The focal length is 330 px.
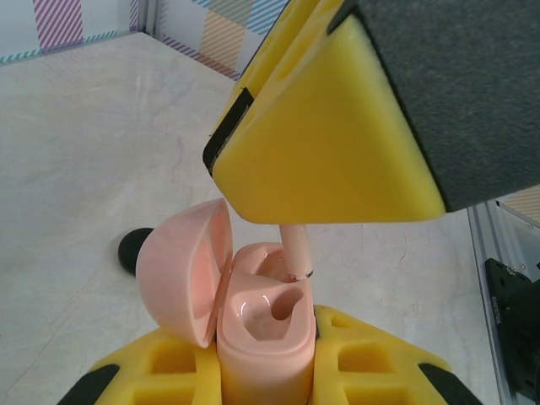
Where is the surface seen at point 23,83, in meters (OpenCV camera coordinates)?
(-0.316, -0.157, 0.427)

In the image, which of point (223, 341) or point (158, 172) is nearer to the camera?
point (223, 341)

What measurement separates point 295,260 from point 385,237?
408 millimetres

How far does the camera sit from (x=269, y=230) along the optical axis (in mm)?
390

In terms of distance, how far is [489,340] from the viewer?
38.7 centimetres

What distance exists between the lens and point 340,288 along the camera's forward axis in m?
0.365

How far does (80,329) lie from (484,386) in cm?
38.7

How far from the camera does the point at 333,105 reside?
0.048m

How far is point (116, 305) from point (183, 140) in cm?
25.1

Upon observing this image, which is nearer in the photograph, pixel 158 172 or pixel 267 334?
pixel 267 334

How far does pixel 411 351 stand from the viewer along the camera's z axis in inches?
2.49

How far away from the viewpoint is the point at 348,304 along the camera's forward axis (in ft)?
1.157

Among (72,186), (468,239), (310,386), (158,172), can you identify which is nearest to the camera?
(310,386)

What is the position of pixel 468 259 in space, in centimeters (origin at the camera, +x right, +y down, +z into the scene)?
(30.1, 8.3, 48.5)

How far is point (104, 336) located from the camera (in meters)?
0.252

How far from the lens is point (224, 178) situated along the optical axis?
65 mm

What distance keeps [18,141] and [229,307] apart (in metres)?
0.400

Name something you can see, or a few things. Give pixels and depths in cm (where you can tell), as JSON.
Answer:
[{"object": "pale pink earbud", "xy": [295, 248], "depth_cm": 7.8}, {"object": "pink case", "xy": [262, 338]}]
